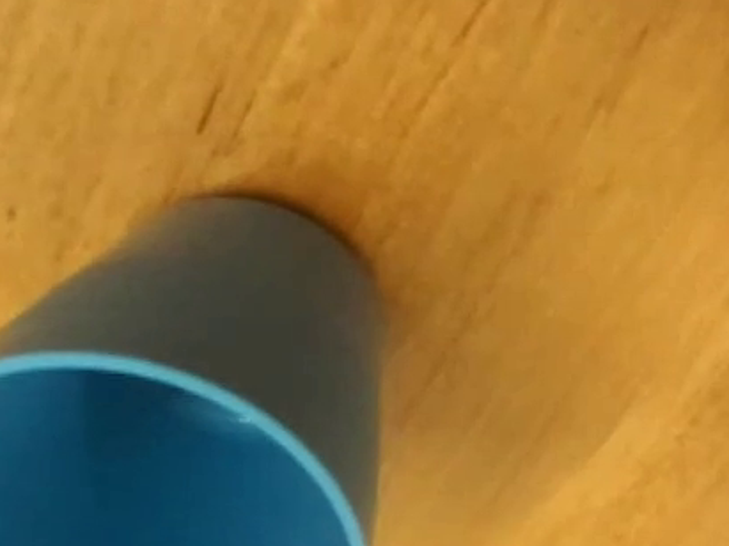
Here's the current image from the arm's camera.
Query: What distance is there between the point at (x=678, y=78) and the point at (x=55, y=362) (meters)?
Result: 0.123 meters
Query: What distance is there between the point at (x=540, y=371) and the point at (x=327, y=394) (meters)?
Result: 0.076 meters
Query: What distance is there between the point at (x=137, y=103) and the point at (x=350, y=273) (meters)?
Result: 0.051 meters
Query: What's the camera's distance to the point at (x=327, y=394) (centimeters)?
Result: 21.6 centimeters
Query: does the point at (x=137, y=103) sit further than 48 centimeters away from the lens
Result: no
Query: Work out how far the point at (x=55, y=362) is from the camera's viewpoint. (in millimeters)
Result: 194 millimeters
